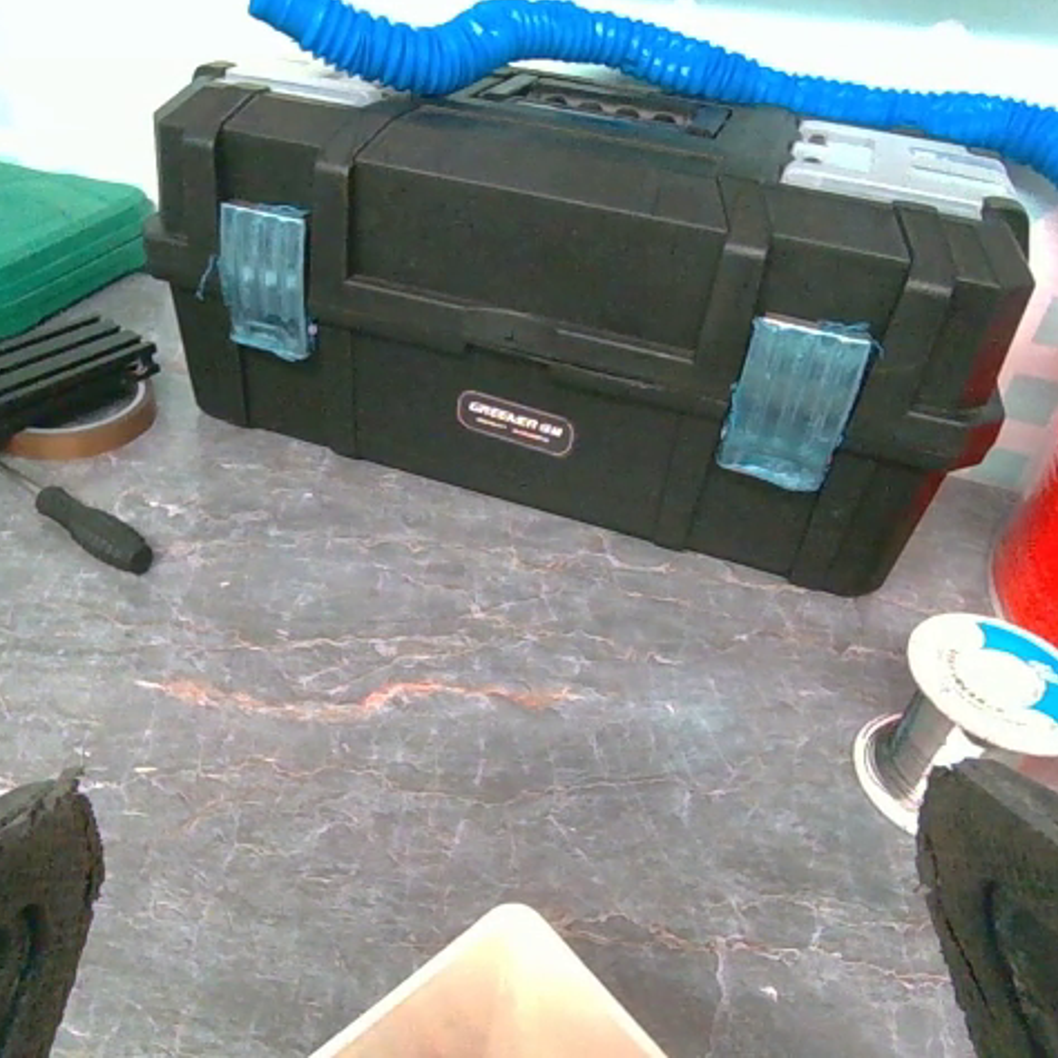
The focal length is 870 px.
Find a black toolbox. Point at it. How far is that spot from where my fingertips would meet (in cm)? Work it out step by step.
Where the fingertips would meet: pixel (484, 818), depth ≈ 9.6 cm
Black toolbox: pixel (510, 289), depth ≈ 38.2 cm
Forward = object depth - fingertip depth = 38.2 - 9.6 = 28.6 cm
Right of the fingertips ≈ 1.4 cm
Down from the fingertips ≈ -13.4 cm
Straight-line distance = √(forward² + right² + down²) = √(28.6² + 1.4² + (-13.4)²) = 31.6 cm
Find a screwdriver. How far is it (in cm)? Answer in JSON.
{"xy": [92, 527], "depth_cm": 40.2}
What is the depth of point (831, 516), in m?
0.388
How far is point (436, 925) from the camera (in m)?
0.279
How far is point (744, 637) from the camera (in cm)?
39.3
